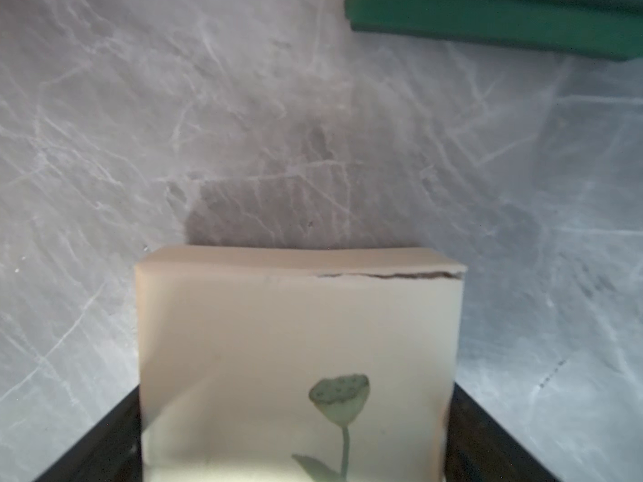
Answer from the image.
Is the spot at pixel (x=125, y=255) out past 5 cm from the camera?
yes

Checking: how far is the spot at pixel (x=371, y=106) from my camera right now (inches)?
about 3.8 in

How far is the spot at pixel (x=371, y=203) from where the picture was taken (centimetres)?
about 10.4 cm

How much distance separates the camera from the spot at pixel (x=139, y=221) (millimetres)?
about 101 mm

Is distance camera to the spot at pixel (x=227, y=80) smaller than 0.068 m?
no

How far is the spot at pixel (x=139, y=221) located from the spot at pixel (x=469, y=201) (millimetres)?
about 113 mm

